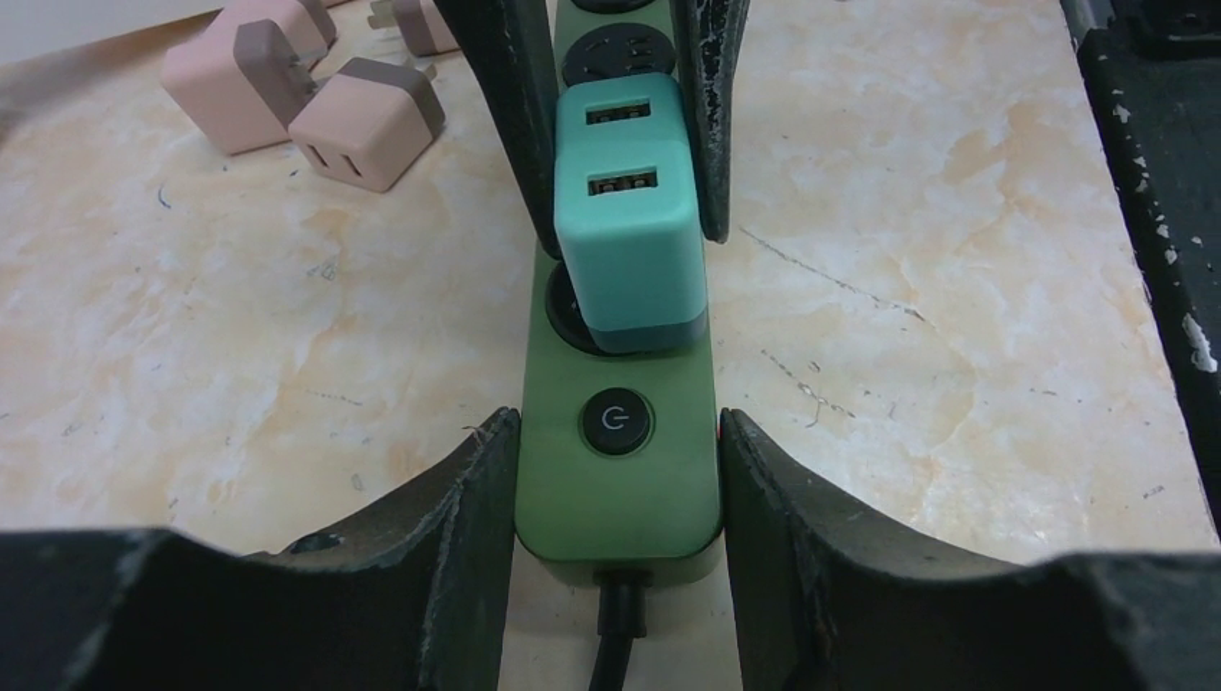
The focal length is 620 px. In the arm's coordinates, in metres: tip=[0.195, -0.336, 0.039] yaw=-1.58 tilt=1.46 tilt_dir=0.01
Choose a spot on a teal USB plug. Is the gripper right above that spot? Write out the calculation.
Teal USB plug: at (629, 231)
Going straight down, the gripper lands at: (620, 426)
Gap right in the image ≈ 0.012 m
Gap up in the image ≈ 0.009 m
Image right, in the arm's axes = (cos(yaw), sin(yaw)) = (cos(-1.58), sin(-1.58)) = (-0.009, -1.000)
Image up, in the arm's axes = (-sin(yaw), cos(yaw)) = (1.000, -0.009)
Move = gap right · image right + gap up · image up = 0.012 · (-0.009, -1.000) + 0.009 · (1.000, -0.009) = (0.009, -0.012) m
New position = tip + move = (0.195, -0.336) + (0.009, -0.012) = (0.204, -0.348) m
Distance to move = √(0.009² + (-0.012)²) = 0.015 m
Lined up (within 0.02 m)? 0.015 < 0.02, so yes
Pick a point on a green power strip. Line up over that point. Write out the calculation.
Green power strip: at (616, 511)
Going straight down, the gripper lands at: (620, 426)
Gap right in the image ≈ 0.001 m
Gap up in the image ≈ -0.024 m
Image right, in the arm's axes = (cos(yaw), sin(yaw)) = (cos(-1.58), sin(-1.58)) = (-0.009, -1.000)
Image up, in the arm's axes = (-sin(yaw), cos(yaw)) = (1.000, -0.009)
Move = gap right · image right + gap up · image up = 0.001 · (-0.009, -1.000) + (-0.024) · (1.000, -0.009) = (-0.024, -0.001) m
New position = tip + move = (0.195, -0.336) + (-0.024, -0.001) = (0.171, -0.337) m
Distance to move = √((-0.024)² + (-0.001)²) = 0.024 m
Lined up already (within 0.02 m)? 0.024 ≥ 0.02, so no
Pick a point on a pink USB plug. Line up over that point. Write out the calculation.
Pink USB plug: at (370, 121)
Going straight down, the gripper lands at: (620, 426)
Gap right in the image ≈ -0.092 m
Gap up in the image ≈ 0.130 m
Image right, in the arm's axes = (cos(yaw), sin(yaw)) = (cos(-1.58), sin(-1.58)) = (-0.009, -1.000)
Image up, in the arm's axes = (-sin(yaw), cos(yaw)) = (1.000, -0.009)
Move = gap right · image right + gap up · image up = -0.092 · (-0.009, -1.000) + 0.130 · (1.000, -0.009) = (0.131, 0.091) m
New position = tip + move = (0.195, -0.336) + (0.131, 0.091) = (0.326, -0.245) m
Distance to move = √(0.131² + 0.091²) = 0.160 m
Lined up already (within 0.02 m)? 0.160 ≥ 0.02, so no
